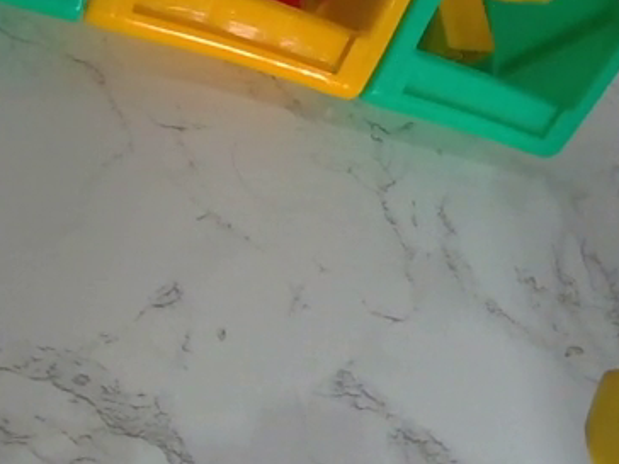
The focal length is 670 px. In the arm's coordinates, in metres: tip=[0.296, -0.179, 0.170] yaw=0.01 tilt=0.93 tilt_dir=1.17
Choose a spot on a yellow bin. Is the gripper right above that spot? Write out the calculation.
Yellow bin: at (215, 28)
Going straight down, the gripper lands at: (40, 399)
Error right in the image ≈ 0.044 m
Error up in the image ≈ 0.139 m
Image right, in the arm's axes = (cos(yaw), sin(yaw)) = (cos(0.01), sin(0.01)) = (1.000, 0.010)
Image up, in the arm's axes = (-sin(yaw), cos(yaw)) = (-0.010, 1.000)
Move = error right × image right + error up × image up = 0.044 × (1.000, 0.010) + 0.139 × (-0.010, 1.000) = (0.043, 0.139) m
New position = tip + move = (0.296, -0.179) + (0.043, 0.139) = (0.339, -0.040) m
Distance to move = √(0.043² + 0.139²) = 0.145 m
Lined up (within 0.02 m)? 0.145 ≥ 0.02, so no
